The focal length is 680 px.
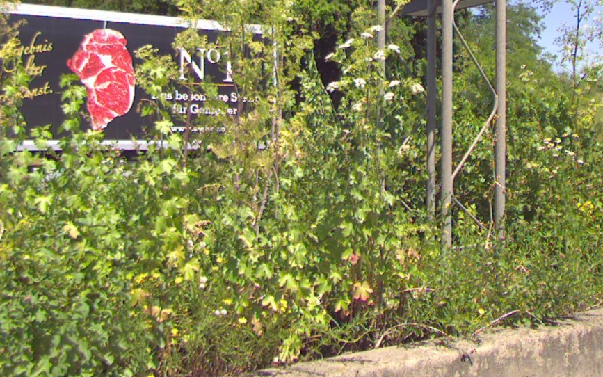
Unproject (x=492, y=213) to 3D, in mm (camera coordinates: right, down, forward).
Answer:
(1064, 133, 3818)

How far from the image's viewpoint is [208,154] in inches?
85.2

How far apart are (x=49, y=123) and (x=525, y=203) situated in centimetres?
256

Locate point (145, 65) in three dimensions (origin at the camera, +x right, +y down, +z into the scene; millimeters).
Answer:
(-486, -368, 2109)

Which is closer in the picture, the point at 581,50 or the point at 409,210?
the point at 581,50

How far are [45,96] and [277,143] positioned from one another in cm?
156

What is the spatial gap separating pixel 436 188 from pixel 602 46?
3.78ft

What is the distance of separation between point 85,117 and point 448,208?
199 centimetres

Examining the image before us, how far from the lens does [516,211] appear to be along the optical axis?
381 cm

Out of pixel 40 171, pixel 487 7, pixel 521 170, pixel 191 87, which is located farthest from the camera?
pixel 521 170

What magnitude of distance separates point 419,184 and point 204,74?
1901 mm

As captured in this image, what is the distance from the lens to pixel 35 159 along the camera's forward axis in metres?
2.27

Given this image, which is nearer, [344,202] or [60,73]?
[60,73]

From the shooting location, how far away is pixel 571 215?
11.3 ft

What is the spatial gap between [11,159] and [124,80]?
556 millimetres

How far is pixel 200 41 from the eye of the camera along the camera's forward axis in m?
2.06

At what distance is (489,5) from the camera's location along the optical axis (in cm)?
322

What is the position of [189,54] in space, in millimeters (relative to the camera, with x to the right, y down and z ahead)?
(-347, -399, 2107)

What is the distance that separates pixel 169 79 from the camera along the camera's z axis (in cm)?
212

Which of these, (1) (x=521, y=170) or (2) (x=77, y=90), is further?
(1) (x=521, y=170)

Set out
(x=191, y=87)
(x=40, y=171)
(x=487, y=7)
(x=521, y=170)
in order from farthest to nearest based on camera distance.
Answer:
(x=521, y=170), (x=487, y=7), (x=40, y=171), (x=191, y=87)

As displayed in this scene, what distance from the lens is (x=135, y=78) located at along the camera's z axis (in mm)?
1853

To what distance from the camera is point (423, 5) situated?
3.50m
